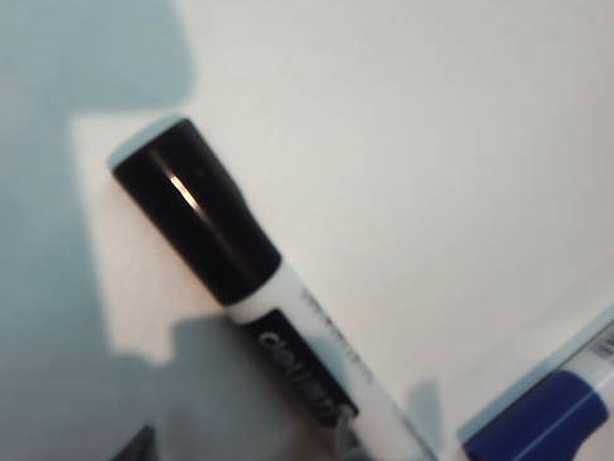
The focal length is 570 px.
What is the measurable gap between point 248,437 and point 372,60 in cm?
8.1

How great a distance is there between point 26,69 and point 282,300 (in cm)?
5.9

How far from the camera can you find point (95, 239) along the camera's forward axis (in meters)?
0.103

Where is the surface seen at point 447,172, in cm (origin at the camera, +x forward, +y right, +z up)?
(12.7, 3.1, 1.3)

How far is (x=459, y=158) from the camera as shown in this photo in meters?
0.128

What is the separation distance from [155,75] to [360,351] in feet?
0.230

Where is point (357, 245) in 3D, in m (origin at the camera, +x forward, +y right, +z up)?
(0.121, 0.011, -0.003)

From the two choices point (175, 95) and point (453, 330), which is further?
point (453, 330)

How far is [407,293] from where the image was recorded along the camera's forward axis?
0.127m

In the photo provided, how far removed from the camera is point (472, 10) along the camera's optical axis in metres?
0.124

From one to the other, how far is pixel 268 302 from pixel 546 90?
0.272ft

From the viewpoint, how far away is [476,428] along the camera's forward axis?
138 millimetres

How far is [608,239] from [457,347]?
0.049 metres

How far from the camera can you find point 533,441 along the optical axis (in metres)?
0.130

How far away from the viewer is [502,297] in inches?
5.37

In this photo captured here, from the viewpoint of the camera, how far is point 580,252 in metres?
0.143

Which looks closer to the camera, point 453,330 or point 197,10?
point 197,10

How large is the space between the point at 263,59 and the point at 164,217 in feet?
0.121

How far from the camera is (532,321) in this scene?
14.0 centimetres

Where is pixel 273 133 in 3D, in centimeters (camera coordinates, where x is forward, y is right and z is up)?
(11.2, -0.7, 1.9)

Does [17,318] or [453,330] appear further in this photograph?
[453,330]
